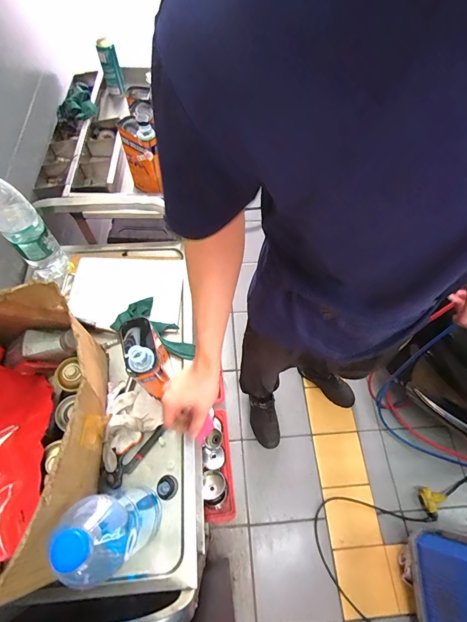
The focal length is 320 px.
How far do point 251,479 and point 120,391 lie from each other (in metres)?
0.865

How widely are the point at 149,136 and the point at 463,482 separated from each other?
1731mm

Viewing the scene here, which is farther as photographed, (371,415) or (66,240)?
(371,415)

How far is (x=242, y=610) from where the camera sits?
1128mm

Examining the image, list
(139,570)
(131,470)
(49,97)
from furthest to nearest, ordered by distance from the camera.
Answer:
(49,97) → (131,470) → (139,570)

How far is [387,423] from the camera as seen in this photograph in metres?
1.415

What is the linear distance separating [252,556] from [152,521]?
2.684 feet

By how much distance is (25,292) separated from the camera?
511 mm

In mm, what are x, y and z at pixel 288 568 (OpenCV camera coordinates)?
(208, 970, 1197)

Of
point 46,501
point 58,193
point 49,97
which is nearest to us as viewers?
point 46,501

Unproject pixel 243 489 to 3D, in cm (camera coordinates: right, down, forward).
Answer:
(4.0, 73.5, 130.4)

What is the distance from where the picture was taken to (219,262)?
492 millimetres

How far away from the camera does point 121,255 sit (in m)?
0.904

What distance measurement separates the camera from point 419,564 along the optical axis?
107.2cm

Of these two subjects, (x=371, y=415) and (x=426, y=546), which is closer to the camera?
(x=426, y=546)

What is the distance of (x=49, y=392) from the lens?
60.6 cm

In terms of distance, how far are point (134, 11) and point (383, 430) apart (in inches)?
67.05

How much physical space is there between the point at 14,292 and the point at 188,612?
1.899 feet

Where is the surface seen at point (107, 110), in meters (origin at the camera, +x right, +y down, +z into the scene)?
(-0.463, -0.737, 1.166)

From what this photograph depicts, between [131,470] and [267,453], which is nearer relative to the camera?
[131,470]

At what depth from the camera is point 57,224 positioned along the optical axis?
107.1cm

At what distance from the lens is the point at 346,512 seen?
1267mm

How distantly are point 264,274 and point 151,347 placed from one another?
0.248 m
